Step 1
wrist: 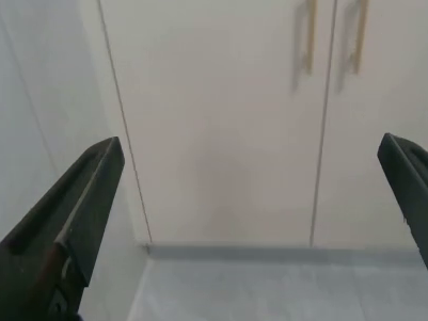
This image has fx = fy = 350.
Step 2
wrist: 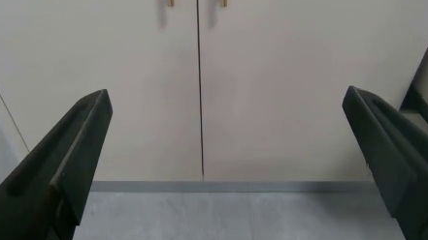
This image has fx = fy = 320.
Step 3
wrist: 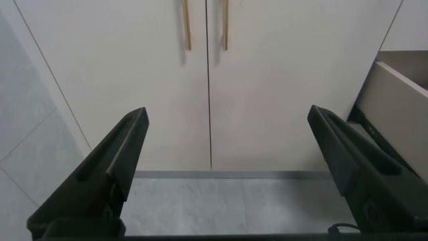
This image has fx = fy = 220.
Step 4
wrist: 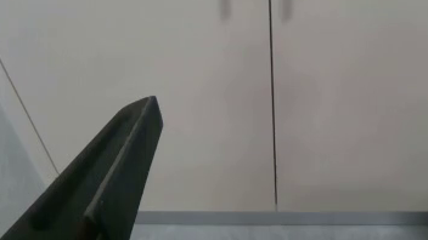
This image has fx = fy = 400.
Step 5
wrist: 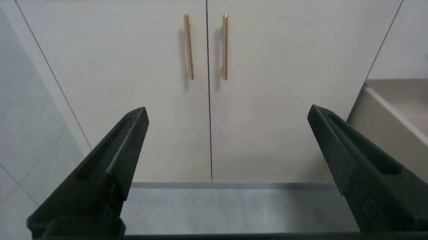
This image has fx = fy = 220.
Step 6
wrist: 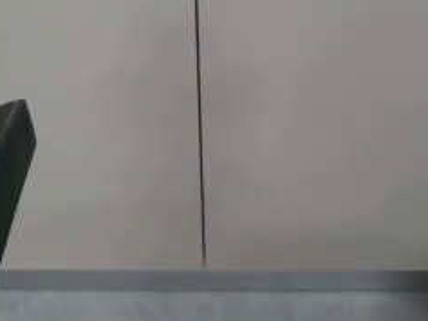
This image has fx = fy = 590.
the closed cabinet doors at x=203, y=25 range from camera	0.551 m
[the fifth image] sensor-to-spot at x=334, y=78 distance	0.545 m
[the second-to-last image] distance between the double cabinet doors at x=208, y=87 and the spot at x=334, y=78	0.320 m
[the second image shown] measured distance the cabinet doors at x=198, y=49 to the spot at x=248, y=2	0.116 m
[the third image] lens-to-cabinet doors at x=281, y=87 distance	0.564 m
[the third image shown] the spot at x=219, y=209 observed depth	0.773 m
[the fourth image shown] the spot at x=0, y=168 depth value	0.683 m
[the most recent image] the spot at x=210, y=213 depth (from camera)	0.715 m
